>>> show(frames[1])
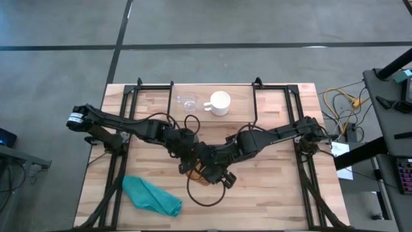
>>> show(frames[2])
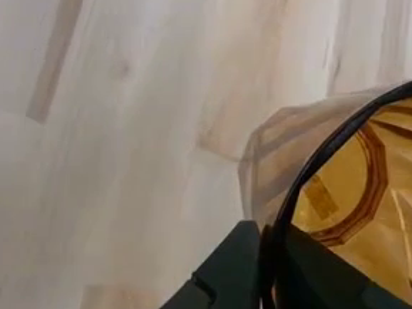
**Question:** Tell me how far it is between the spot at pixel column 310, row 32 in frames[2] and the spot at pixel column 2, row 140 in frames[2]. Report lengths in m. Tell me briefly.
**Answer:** Somewhere around 0.224 meters.

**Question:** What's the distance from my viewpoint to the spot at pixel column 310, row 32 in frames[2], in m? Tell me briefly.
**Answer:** 0.342 meters or so.

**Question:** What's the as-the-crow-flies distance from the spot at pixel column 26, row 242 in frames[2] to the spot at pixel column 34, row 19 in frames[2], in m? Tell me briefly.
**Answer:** It comes to 0.125 meters.

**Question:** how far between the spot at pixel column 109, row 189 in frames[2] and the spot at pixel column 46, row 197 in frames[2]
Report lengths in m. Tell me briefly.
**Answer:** Around 0.034 meters.

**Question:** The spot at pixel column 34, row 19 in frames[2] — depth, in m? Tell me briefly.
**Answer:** About 0.266 meters.

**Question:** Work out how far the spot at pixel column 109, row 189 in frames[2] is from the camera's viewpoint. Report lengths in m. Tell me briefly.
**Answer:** About 0.267 meters from the camera.

